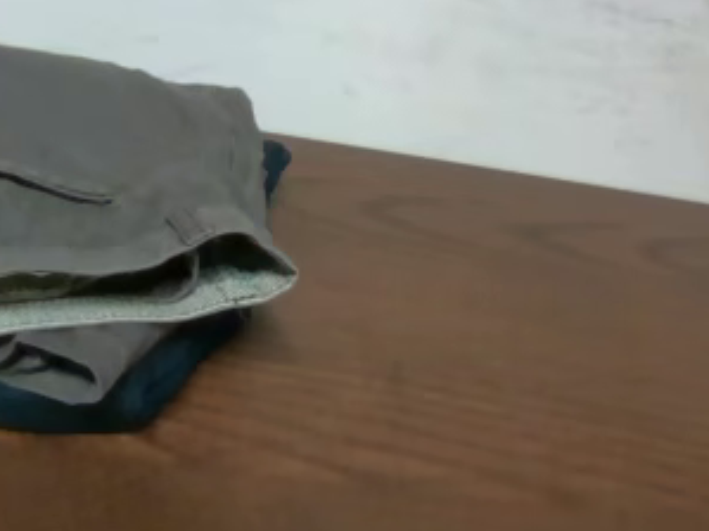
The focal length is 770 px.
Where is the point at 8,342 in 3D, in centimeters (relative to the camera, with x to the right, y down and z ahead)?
(-12.8, 2.9, 28.5)

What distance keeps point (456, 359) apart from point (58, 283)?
211mm

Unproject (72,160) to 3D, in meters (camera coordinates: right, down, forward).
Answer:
(-0.140, -0.052, 0.381)

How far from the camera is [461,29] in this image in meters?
0.575

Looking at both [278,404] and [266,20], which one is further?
[266,20]

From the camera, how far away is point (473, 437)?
0.360 meters

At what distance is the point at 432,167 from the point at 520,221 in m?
0.090

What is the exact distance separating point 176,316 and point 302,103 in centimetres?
34.2

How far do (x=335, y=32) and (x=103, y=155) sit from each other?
0.247 metres

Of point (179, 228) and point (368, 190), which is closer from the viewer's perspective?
point (179, 228)

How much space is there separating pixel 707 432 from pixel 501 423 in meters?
0.113

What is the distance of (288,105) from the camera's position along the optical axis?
606 millimetres

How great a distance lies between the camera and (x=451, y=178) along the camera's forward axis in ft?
1.968

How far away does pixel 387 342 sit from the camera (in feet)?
1.346

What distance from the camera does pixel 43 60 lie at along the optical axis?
44.1 cm

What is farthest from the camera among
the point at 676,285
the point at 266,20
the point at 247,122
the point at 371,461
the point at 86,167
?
the point at 266,20

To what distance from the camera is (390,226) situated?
51.8 centimetres

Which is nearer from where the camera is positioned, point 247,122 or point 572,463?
point 572,463

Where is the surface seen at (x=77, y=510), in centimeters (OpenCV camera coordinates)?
(-10.4, 9.2, 28.8)

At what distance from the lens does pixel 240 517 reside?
0.982 feet

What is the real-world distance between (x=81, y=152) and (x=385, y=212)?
0.217m

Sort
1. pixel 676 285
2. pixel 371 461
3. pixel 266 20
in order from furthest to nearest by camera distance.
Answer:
pixel 266 20 > pixel 676 285 > pixel 371 461

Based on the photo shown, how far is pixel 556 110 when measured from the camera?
0.607m
